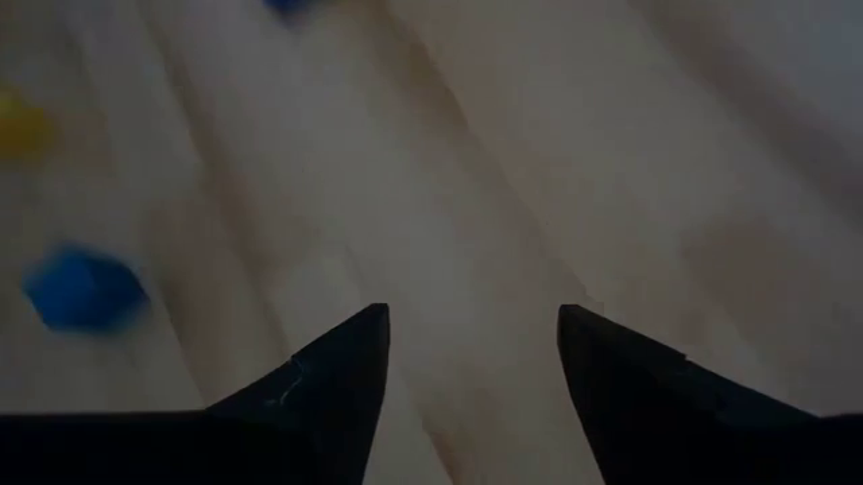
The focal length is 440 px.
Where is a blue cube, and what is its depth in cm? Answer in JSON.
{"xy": [82, 288], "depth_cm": 20.7}
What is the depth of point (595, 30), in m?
0.24
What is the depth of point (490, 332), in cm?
20.4
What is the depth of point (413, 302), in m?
0.21
